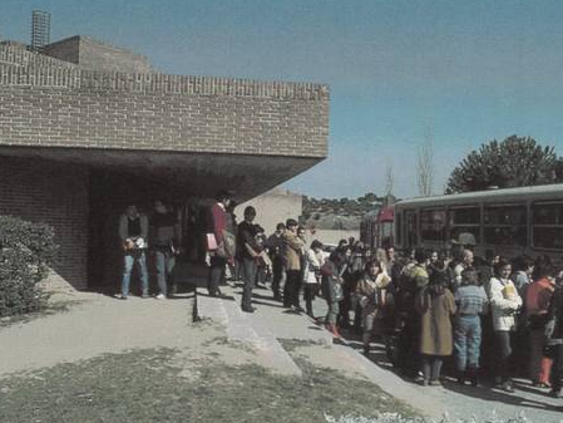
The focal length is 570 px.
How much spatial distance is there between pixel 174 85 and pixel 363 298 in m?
4.74

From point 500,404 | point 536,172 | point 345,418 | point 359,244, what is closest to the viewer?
point 345,418

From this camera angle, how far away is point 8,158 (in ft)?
35.4

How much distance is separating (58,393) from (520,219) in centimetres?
1017

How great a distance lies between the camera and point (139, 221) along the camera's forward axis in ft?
34.1

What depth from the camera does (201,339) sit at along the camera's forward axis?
6915mm

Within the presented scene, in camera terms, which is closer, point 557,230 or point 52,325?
point 52,325

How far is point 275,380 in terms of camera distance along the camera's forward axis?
558cm

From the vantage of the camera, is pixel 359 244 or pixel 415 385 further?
pixel 359 244

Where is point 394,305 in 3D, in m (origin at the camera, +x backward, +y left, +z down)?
(-9.10, -1.81, 1.51)

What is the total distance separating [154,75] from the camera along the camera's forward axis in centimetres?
966

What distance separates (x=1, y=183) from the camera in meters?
10.8

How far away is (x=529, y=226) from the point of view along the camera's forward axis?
465 inches

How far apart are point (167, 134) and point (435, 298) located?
16.5ft

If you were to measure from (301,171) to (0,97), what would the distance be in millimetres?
5529

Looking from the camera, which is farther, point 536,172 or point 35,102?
point 536,172

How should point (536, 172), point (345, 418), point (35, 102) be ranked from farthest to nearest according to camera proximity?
point (536, 172) → point (35, 102) → point (345, 418)

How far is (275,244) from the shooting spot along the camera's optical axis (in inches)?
541

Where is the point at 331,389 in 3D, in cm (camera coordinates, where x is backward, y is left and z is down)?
(-566, -50, 177)

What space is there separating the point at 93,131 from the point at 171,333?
3.97 meters

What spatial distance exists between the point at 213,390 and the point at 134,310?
4.36 metres

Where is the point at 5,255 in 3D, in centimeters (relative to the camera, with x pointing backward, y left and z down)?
(-843, 400, 64)

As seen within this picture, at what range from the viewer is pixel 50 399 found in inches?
187
